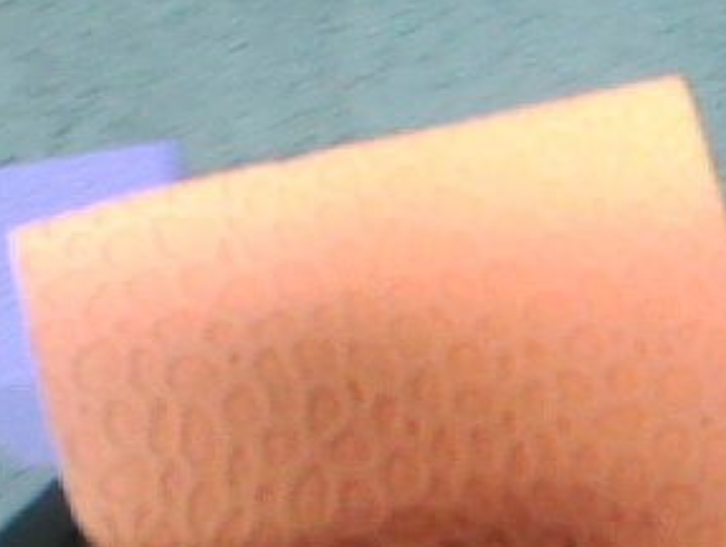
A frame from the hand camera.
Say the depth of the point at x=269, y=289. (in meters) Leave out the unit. 0.096
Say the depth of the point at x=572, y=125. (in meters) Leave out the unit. 0.100
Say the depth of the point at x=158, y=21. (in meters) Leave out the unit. 0.406
